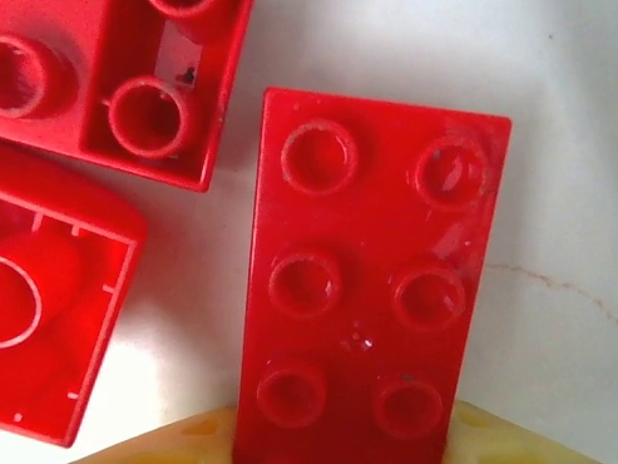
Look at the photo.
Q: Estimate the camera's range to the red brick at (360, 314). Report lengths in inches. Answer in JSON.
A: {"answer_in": 2.8}
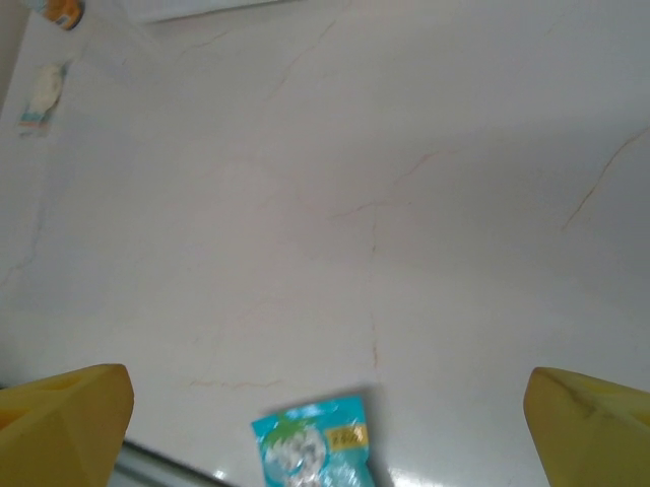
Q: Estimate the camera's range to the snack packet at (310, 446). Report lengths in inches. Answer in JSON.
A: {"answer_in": 10.6}
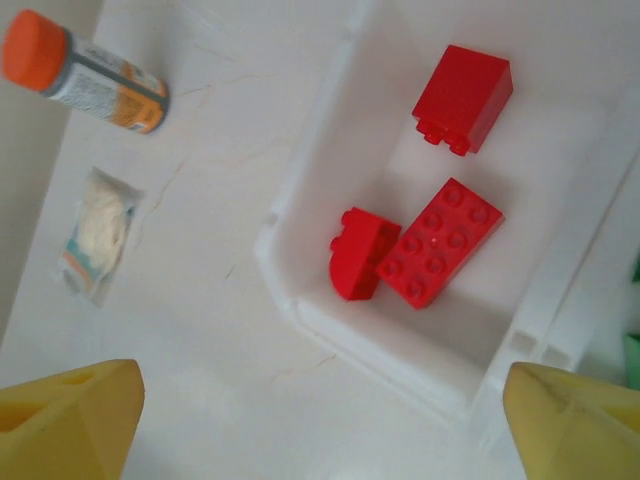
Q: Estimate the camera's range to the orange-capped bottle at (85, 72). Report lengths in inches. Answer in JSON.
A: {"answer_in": 11.2}
